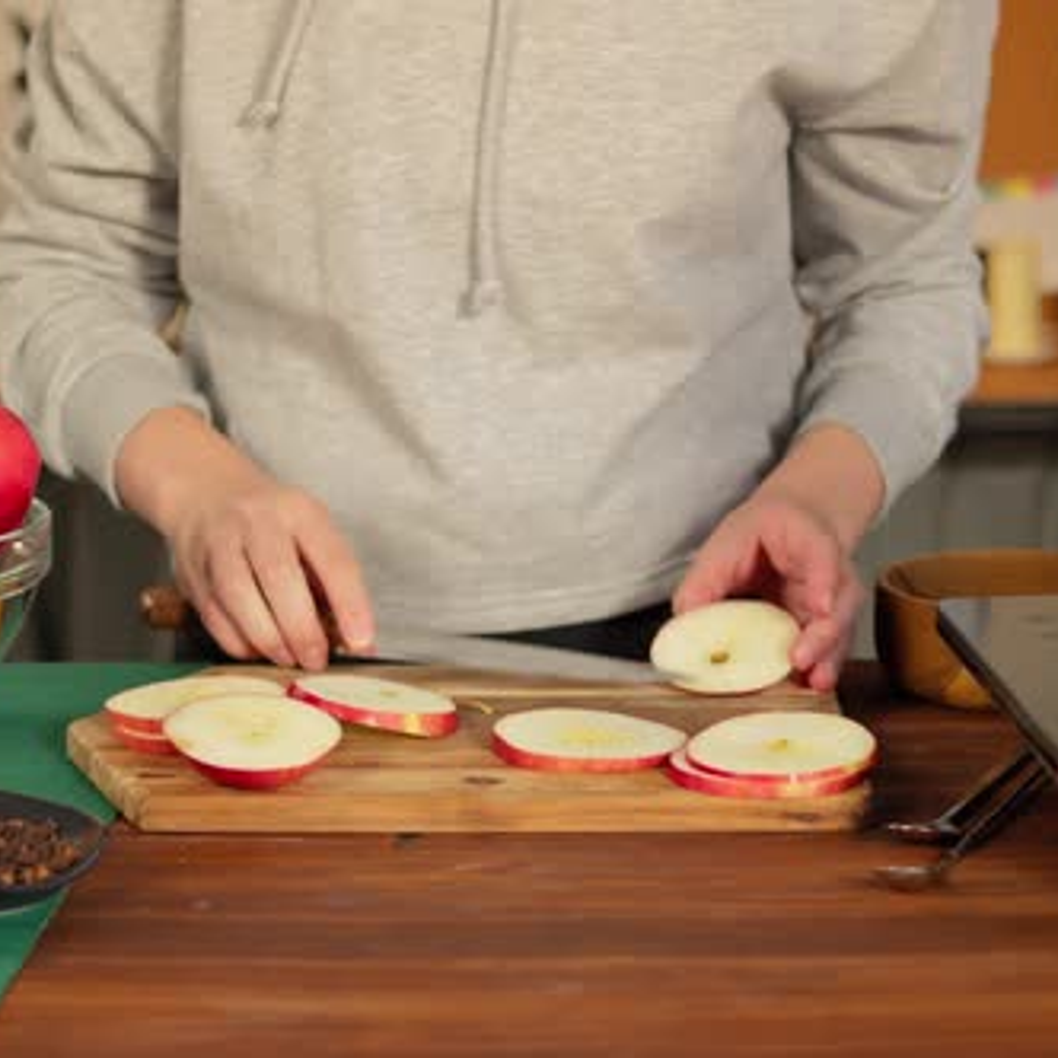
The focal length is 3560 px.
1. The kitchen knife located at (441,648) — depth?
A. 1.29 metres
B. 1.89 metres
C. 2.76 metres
B. 1.89 metres
